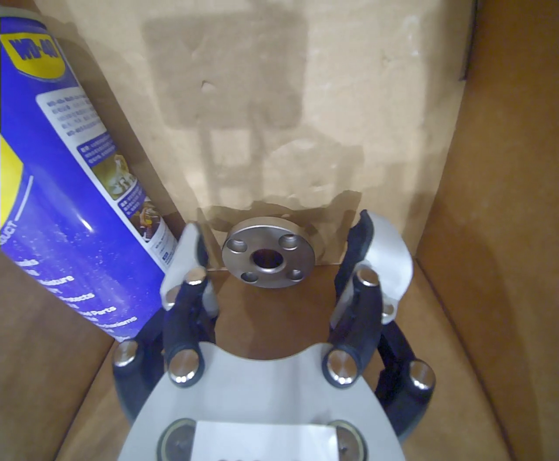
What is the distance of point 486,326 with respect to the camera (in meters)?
0.081

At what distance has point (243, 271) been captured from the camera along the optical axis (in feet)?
0.420

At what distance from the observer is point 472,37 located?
0.224ft

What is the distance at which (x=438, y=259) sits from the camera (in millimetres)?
116

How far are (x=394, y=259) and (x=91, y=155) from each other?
0.416 feet

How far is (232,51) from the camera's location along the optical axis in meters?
0.080

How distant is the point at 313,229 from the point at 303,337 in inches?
2.53

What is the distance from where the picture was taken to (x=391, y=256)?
8.4 centimetres

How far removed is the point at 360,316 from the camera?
6.9 cm

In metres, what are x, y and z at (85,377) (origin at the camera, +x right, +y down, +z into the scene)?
(-0.114, 0.095, 0.117)

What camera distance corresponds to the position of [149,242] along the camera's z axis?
0.331 feet

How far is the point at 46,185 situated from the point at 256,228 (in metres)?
0.081

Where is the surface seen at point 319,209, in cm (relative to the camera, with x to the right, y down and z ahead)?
(2.8, -0.8, 12.4)

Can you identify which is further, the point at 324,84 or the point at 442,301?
the point at 442,301

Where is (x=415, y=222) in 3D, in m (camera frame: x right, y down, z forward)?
(0.087, 0.000, 0.123)

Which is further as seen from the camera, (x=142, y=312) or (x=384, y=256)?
(x=142, y=312)

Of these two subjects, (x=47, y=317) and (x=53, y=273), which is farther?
(x=47, y=317)

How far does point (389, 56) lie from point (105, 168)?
12.2 centimetres

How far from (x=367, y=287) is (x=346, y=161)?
0.203 feet

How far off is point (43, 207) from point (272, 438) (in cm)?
9.8

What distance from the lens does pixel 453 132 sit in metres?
0.091
